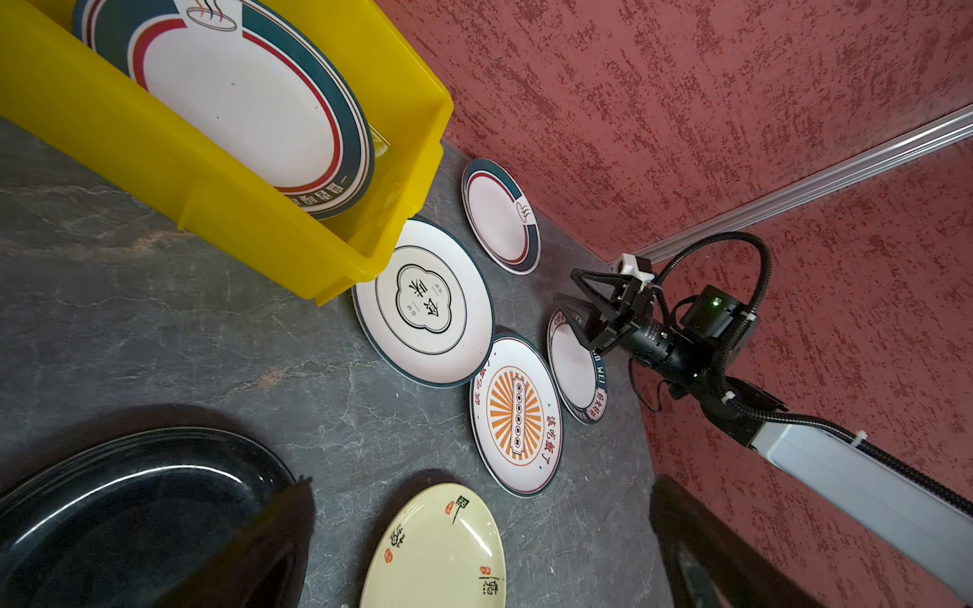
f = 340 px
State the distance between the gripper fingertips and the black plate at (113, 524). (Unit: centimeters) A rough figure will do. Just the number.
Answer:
21
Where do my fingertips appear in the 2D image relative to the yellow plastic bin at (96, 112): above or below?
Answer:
below
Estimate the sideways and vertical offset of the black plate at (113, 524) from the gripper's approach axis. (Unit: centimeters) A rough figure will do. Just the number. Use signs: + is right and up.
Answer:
-19, -9
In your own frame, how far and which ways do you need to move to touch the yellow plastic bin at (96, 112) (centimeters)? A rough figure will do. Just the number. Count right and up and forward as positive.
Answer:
-19, 9, 13
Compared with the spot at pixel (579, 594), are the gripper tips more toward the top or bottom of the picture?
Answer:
top
